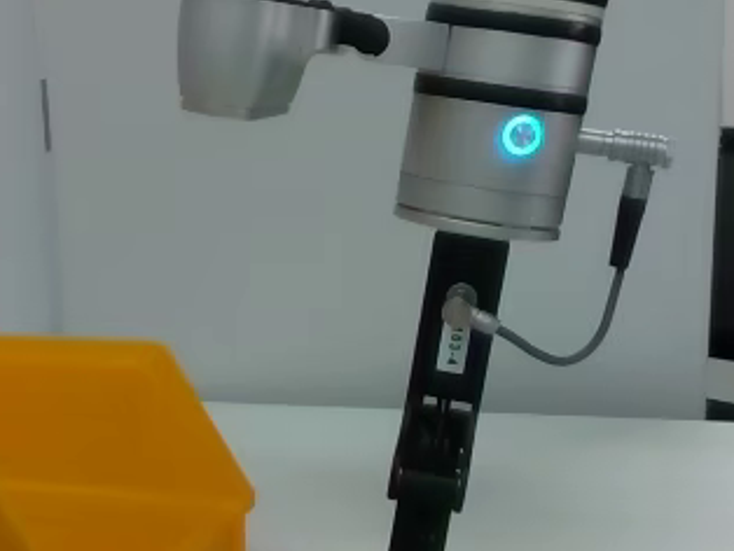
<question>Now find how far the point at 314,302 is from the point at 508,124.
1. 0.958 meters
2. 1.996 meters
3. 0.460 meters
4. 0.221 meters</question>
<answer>3</answer>
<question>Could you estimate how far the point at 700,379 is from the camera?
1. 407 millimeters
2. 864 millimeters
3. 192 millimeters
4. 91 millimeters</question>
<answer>2</answer>
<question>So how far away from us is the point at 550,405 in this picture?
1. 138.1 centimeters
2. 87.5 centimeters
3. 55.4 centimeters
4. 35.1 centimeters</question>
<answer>2</answer>
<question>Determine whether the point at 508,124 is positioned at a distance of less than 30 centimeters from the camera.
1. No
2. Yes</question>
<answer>1</answer>
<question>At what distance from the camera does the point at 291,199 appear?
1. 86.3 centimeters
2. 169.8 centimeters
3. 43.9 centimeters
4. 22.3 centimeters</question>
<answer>1</answer>
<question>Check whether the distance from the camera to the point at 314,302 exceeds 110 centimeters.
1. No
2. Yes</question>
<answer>1</answer>
